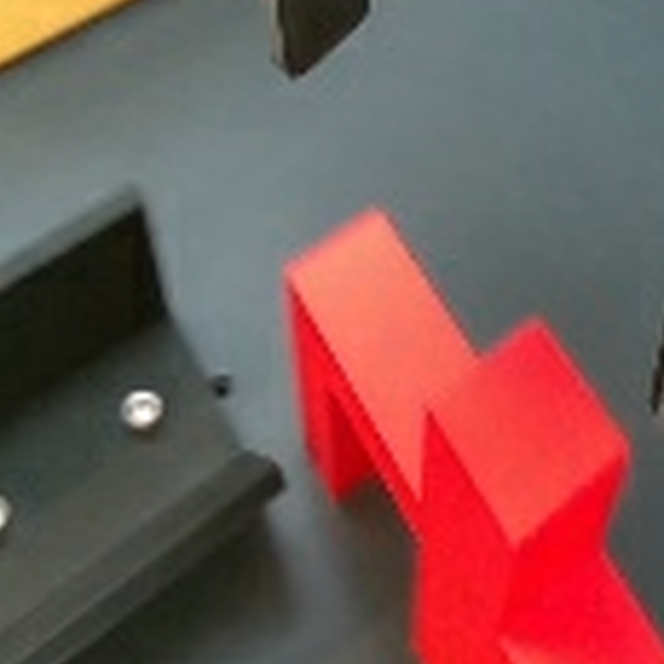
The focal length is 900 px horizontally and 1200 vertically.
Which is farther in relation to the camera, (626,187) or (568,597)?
(626,187)

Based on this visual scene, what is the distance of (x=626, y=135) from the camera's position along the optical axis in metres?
0.353

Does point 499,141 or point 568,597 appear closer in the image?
point 568,597

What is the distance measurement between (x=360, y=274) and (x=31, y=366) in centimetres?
11.4

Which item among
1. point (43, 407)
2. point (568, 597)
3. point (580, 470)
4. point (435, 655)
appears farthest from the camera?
point (43, 407)

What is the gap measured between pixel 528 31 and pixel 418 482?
8.58 inches

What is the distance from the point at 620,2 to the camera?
38.9cm

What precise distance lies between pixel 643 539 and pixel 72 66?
0.262 metres

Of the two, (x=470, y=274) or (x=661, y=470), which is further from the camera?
(x=470, y=274)

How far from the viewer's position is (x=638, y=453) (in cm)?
28.9

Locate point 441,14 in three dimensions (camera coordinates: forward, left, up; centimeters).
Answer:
(38.8, -4.8, 10.2)

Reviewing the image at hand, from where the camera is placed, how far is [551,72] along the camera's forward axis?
0.370 m

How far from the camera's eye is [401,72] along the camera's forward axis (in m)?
0.373

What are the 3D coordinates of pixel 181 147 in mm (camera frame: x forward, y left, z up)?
(359, 57, 53)

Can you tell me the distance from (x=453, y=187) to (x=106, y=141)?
5.28 inches

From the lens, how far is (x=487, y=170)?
1.139ft

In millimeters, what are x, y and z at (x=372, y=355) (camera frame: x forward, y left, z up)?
(230, -11, -4)

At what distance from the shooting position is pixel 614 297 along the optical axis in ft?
1.042

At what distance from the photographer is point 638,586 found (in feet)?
0.880

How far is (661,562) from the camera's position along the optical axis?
0.889 feet

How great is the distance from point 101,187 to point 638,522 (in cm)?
21.5

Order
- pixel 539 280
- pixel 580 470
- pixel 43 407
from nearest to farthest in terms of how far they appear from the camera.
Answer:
1. pixel 580 470
2. pixel 43 407
3. pixel 539 280

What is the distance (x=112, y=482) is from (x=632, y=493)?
0.539 feet
